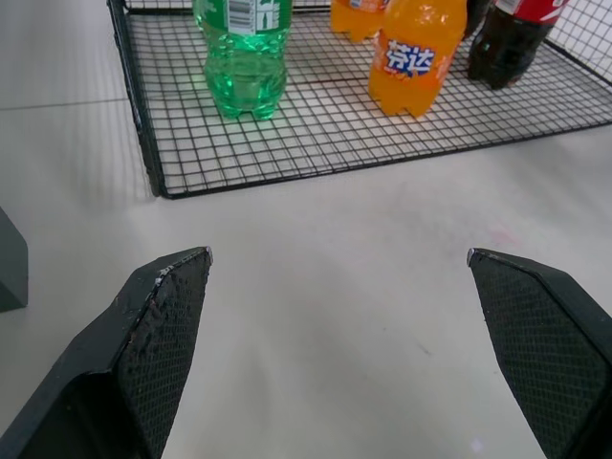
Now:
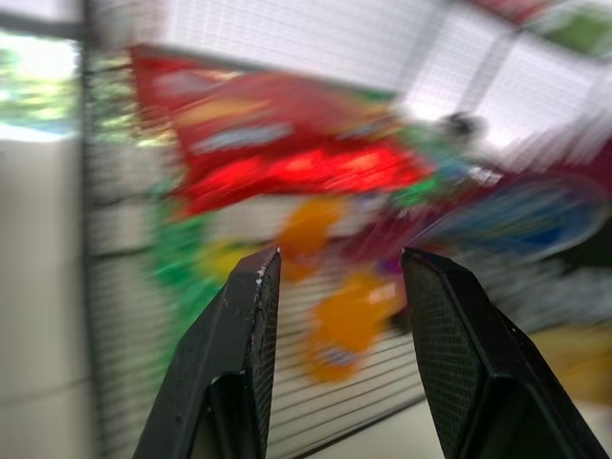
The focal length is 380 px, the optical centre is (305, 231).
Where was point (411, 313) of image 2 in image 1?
on the gripper
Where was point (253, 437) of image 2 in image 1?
on the gripper
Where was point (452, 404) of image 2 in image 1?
on the gripper
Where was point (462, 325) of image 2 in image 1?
on the gripper
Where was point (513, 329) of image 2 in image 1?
on the gripper
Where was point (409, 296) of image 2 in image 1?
on the gripper
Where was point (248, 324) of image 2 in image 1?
on the gripper
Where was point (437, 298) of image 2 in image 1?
on the gripper
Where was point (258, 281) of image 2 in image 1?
on the gripper
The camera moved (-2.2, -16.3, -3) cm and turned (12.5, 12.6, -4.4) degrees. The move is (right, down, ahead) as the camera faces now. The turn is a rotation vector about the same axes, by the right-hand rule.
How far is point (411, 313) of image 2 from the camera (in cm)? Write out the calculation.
Match in image 1: it moves with the camera, so can't triangulate
Depth by eye ≈ 9.8 cm
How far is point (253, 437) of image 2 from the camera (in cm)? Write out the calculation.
Match in image 1: it moves with the camera, so can't triangulate
Depth by eye ≈ 6.5 cm
